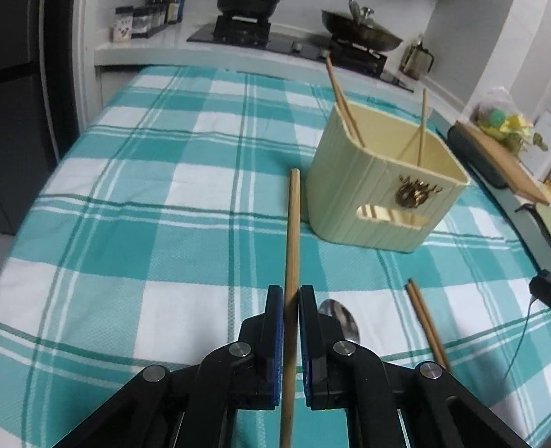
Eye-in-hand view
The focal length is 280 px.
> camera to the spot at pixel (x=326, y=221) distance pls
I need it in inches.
11.9 inches
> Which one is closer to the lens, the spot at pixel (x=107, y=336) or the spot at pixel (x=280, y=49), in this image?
The spot at pixel (x=107, y=336)
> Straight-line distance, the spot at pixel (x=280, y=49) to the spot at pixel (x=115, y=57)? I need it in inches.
19.0 inches
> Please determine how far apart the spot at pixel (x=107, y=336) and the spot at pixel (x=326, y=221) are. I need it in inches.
9.7 inches
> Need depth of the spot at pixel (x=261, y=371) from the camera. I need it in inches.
2.7 inches
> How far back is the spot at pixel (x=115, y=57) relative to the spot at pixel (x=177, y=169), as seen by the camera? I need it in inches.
8.1 inches
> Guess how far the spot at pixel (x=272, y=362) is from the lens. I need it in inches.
2.7 inches
